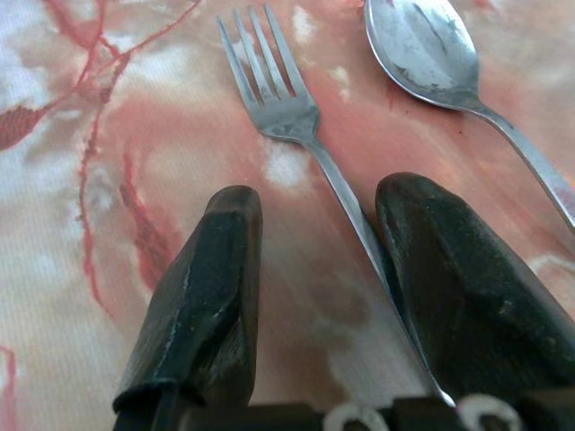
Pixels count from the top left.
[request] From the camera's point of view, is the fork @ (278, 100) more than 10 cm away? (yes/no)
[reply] yes
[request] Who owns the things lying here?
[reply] I can't tell who owns them from the photo.
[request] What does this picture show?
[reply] A metal fork and a metal spoon lie on a patterned cloth, with two dark gripper fingers reaching in from the bottom.
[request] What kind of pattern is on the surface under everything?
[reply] It has blotchy red, pinkish and pale patches with thin red branching lines.
